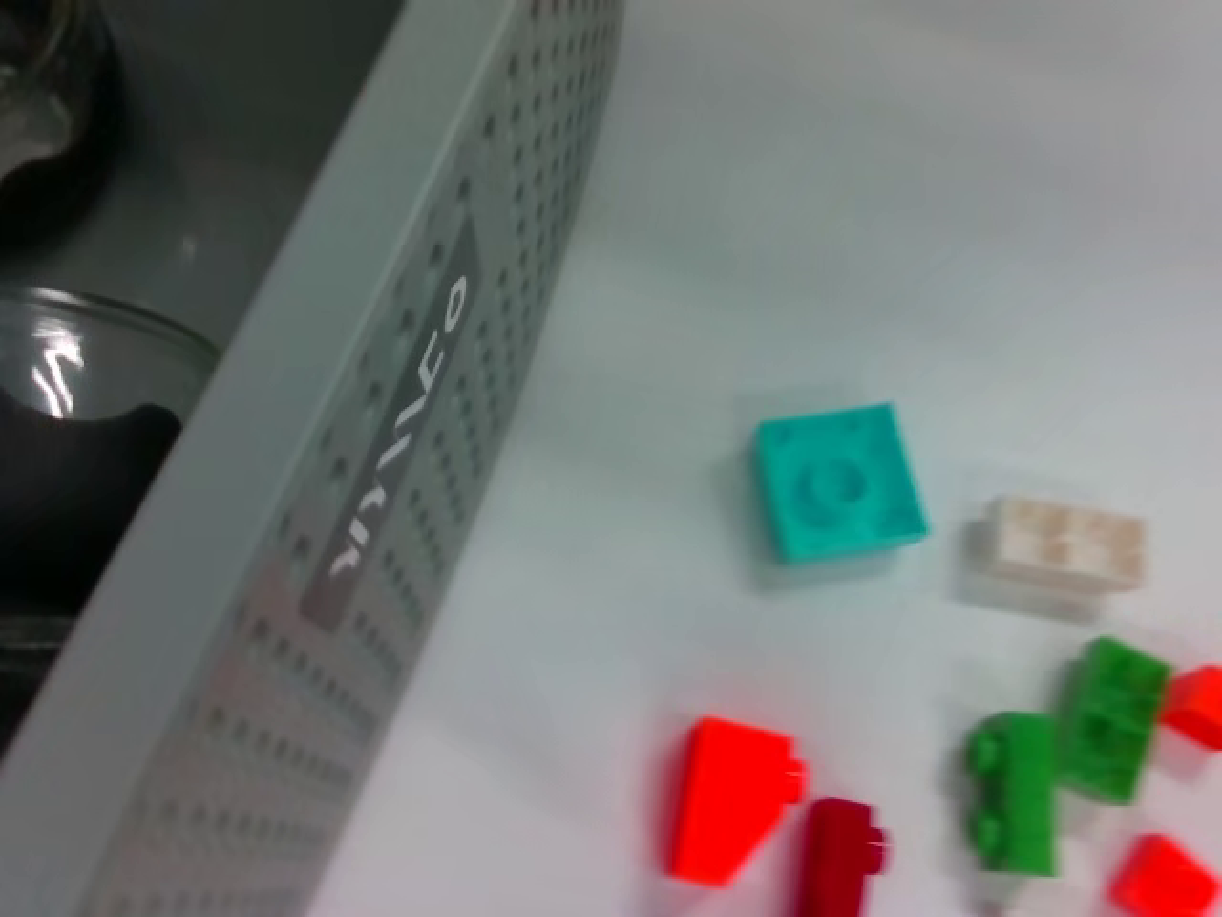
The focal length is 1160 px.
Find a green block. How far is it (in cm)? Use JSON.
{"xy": [1012, 746], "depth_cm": 23.5}
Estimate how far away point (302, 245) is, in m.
0.105
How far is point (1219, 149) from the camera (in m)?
0.303
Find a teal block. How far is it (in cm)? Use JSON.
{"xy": [837, 486], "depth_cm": 25.9}
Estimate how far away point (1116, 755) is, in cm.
24.0
